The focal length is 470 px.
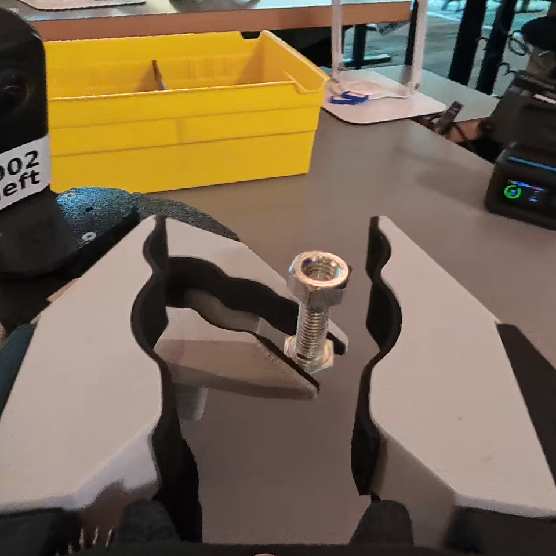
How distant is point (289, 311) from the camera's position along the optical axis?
0.555 ft

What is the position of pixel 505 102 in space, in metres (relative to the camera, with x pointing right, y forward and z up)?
(0.305, 0.627, 0.239)

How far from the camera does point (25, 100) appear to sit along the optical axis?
0.180 metres

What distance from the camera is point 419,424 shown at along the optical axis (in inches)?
2.89

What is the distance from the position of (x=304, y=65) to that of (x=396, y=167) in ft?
0.483

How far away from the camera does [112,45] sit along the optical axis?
0.529 m

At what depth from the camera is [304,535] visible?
21.6cm

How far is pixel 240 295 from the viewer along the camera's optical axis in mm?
181

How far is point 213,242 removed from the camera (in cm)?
19.7

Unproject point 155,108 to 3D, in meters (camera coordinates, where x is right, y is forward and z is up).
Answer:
(-0.106, 0.394, 0.148)

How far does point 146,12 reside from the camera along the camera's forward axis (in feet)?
2.134

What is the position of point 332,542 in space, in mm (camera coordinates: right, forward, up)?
(24, 215, -118)

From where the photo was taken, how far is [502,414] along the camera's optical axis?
0.246ft
